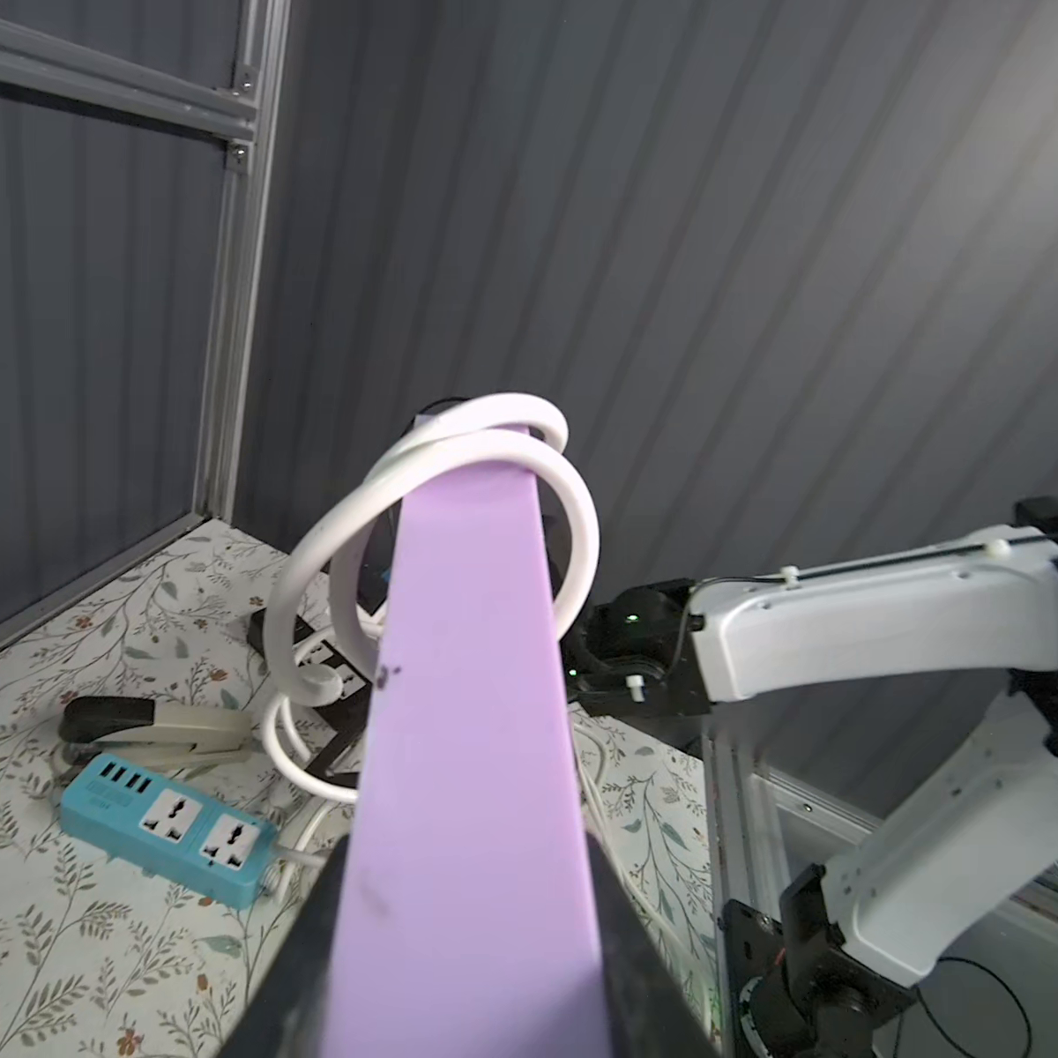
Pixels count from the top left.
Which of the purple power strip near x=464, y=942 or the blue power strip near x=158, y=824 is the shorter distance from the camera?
the purple power strip
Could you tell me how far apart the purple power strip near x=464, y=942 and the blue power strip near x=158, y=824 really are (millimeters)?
approx. 469 mm
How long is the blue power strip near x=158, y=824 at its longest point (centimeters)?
approx. 15.8 cm
